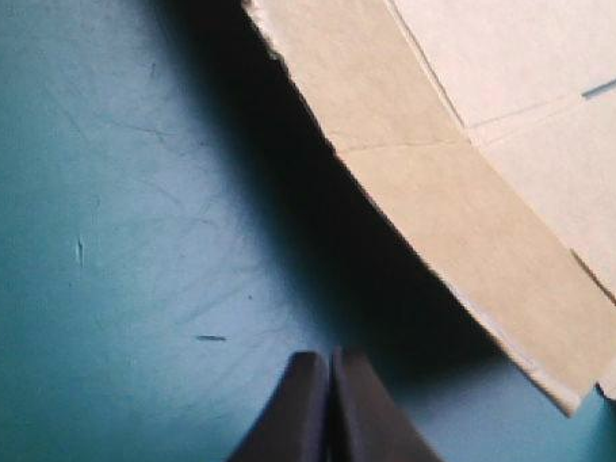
Question: Now determine: the surface at (243, 236) or the box at pixel (546, 136), which is farther from the camera?
Answer: box at pixel (546, 136)

Question: Tell me the distance between the camera and the surface at (228, 35). Report lengths in millimeters.
Answer: 251

Question: Which one is deeper in the image, the surface at (589, 347) or the surface at (136, 2)?
Answer: surface at (136, 2)

Question: Depth reading at the surface at (188, 367), in millimeters?
Answer: 214

